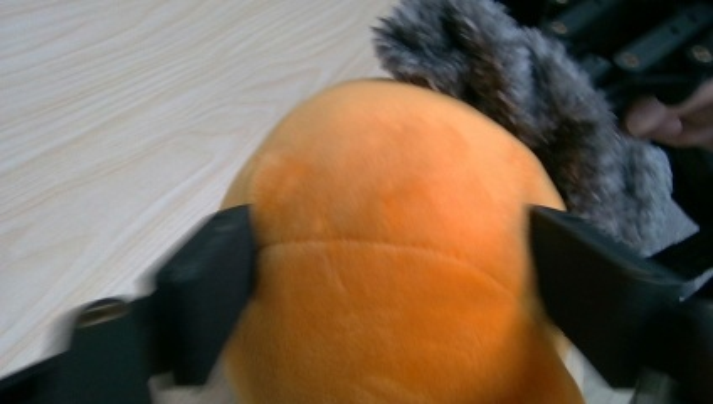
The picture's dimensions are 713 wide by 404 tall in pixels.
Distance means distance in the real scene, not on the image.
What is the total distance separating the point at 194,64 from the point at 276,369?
0.783ft

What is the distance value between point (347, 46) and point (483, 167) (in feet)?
0.906

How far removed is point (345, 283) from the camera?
0.078m

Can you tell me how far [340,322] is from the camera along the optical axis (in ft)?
0.253

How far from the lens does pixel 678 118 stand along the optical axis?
0.178 meters

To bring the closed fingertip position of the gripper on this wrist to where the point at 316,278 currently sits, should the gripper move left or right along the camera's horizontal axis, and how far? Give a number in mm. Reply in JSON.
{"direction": "left", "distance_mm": 18}

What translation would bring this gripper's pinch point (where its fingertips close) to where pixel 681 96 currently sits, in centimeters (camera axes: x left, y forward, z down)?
(-11.3, 2.3, -4.7)

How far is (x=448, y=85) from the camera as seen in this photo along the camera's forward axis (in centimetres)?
11.5

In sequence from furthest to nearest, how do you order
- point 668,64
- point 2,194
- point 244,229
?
point 2,194 → point 668,64 → point 244,229

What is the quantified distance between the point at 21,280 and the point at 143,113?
0.109 meters

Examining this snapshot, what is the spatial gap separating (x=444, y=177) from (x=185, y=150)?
171 millimetres

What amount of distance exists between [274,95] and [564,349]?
231 mm

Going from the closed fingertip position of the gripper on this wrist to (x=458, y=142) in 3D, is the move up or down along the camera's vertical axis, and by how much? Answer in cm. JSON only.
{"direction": "up", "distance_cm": 2.2}

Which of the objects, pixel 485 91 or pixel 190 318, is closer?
pixel 190 318

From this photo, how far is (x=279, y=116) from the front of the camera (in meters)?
0.244

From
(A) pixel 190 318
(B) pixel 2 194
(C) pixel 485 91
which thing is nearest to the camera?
(A) pixel 190 318

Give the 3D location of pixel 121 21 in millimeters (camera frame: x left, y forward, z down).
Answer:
(170, 262, -131)

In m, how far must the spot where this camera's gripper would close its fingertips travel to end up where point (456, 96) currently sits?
0.047

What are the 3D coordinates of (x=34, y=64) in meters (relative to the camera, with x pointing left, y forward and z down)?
(0.191, 0.215, -0.082)

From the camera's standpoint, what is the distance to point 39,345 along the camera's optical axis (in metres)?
0.133

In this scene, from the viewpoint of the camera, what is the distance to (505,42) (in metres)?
0.105

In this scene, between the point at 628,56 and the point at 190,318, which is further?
the point at 628,56

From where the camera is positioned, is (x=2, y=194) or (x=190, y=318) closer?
(x=190, y=318)

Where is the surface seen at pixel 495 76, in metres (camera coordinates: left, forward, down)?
(-0.041, 0.107, -0.037)

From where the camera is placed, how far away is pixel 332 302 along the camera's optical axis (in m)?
0.078

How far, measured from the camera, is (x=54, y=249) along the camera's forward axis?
0.506 ft
